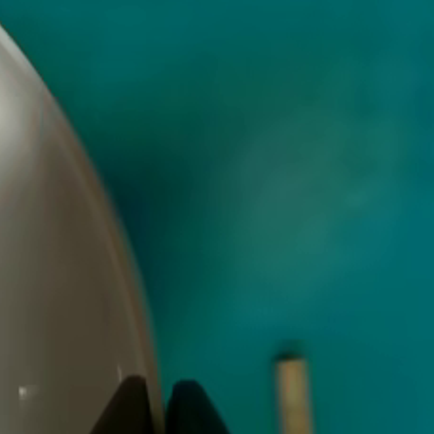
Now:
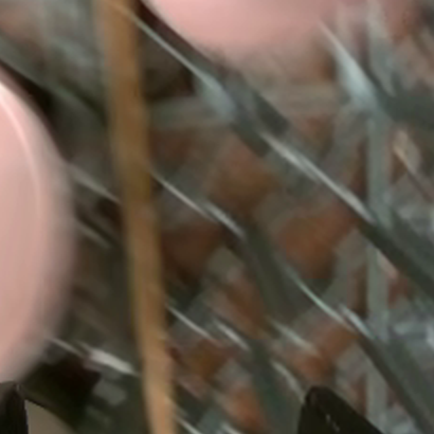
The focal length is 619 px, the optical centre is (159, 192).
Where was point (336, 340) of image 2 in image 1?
out of view
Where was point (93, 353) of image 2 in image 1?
out of view
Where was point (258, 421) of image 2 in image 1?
out of view
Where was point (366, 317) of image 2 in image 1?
out of view
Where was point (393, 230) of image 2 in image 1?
out of view
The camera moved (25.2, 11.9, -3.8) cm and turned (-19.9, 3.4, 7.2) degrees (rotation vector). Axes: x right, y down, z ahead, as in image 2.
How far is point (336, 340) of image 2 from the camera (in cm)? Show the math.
Match in image 1: out of view, so can't triangulate
Depth by eye ≈ 26.3 cm
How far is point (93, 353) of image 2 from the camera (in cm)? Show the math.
Match in image 1: out of view, so can't triangulate
Depth by eye ≈ 26.4 cm
